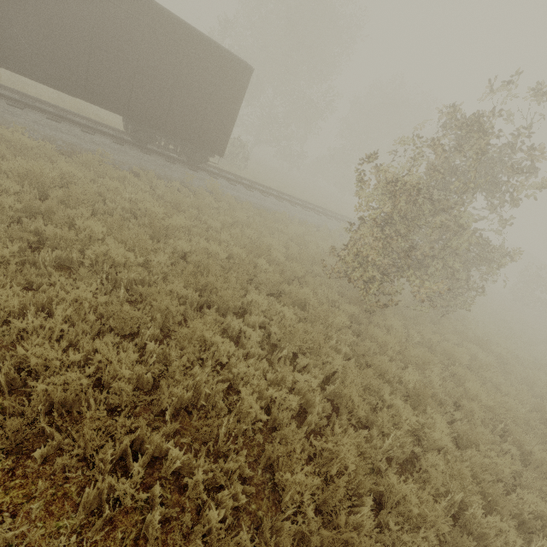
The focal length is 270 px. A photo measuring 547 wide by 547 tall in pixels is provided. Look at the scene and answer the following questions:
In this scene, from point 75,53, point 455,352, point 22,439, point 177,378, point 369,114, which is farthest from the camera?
point 369,114

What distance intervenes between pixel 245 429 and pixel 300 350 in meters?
2.10

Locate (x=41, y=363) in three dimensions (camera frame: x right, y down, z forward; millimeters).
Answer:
(-2608, 1014, 3074)

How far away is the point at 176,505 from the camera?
113 inches

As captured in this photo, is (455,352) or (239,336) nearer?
(239,336)

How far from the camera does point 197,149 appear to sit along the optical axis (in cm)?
1240

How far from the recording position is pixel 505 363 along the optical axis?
34.3 feet

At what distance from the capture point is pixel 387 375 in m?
6.04

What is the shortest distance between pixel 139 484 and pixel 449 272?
9658mm

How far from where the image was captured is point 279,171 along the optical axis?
32.7 meters

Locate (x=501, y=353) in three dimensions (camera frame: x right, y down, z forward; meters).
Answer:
(8.85, 3.10, 10.62)

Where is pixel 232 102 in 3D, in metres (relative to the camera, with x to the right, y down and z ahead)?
(-1.74, -7.18, 11.45)

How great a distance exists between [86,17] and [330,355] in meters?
12.3

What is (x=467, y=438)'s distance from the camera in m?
5.70

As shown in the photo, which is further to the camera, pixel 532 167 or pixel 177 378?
pixel 532 167

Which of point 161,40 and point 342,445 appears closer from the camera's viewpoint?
point 342,445

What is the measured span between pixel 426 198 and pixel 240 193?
30.1 ft

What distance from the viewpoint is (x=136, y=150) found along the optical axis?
37.5 feet

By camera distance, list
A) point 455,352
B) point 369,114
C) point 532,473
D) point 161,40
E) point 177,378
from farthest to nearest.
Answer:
point 369,114 → point 161,40 → point 455,352 → point 532,473 → point 177,378

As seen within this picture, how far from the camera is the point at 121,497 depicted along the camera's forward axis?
270 cm

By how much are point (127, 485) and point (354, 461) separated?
2.80 metres

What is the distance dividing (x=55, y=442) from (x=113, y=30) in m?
11.8

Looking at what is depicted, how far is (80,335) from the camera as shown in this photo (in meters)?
3.77
